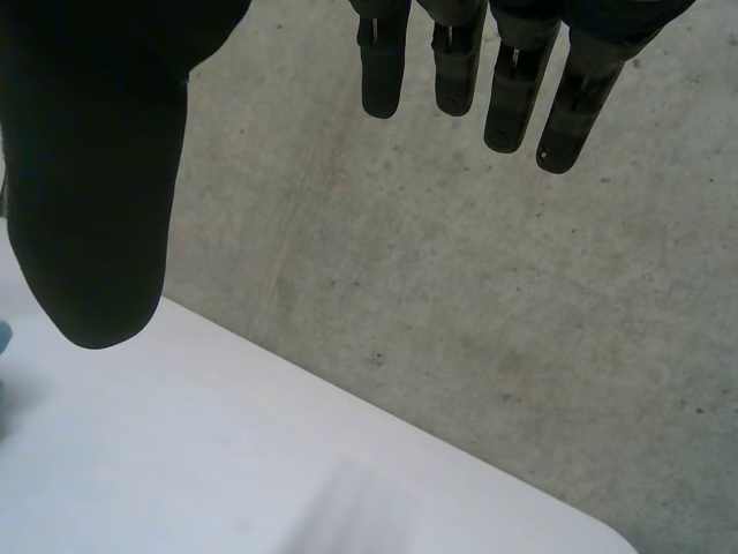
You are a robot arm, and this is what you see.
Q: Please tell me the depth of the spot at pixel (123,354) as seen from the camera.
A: around 602mm
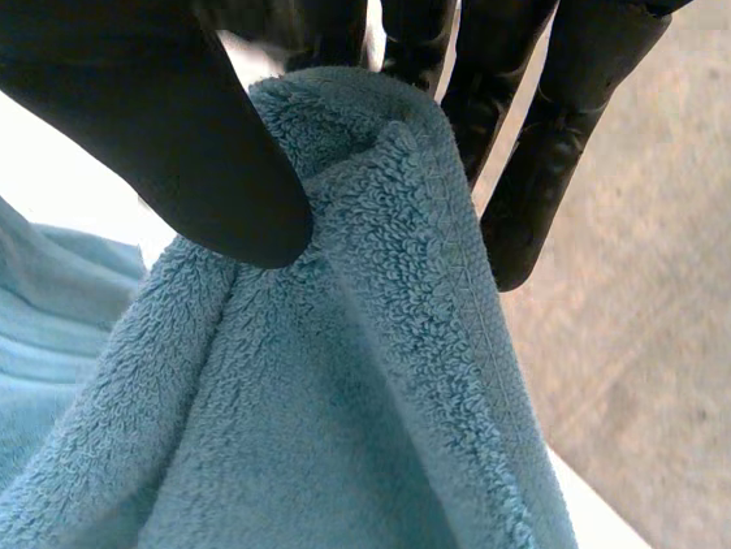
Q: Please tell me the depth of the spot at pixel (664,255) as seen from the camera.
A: around 637mm
